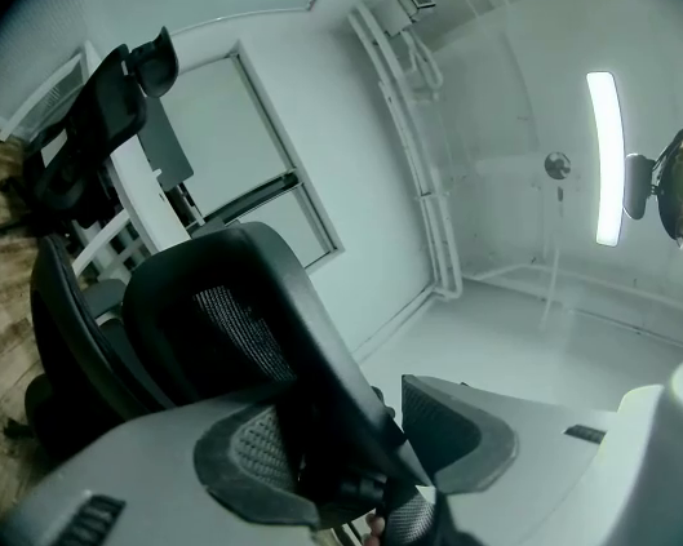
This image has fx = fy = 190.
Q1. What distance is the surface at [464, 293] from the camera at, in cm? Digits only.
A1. 239.8

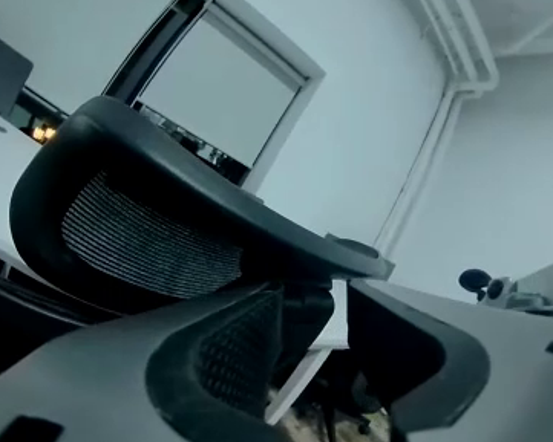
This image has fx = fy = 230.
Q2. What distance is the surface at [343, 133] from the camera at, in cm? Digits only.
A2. 121.3

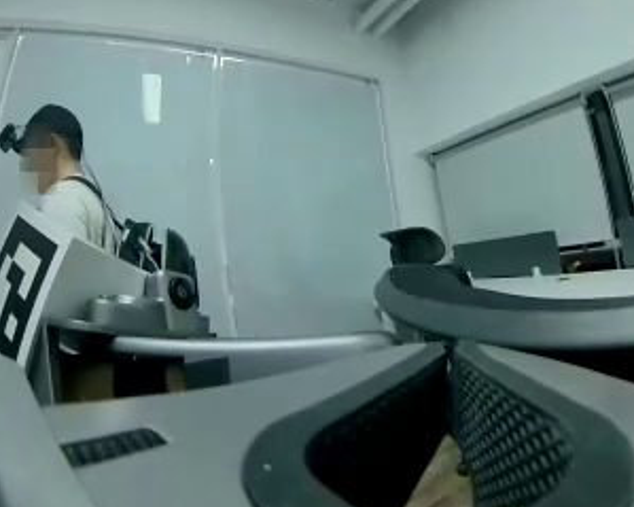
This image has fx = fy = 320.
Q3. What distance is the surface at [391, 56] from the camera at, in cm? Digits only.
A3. 225.1

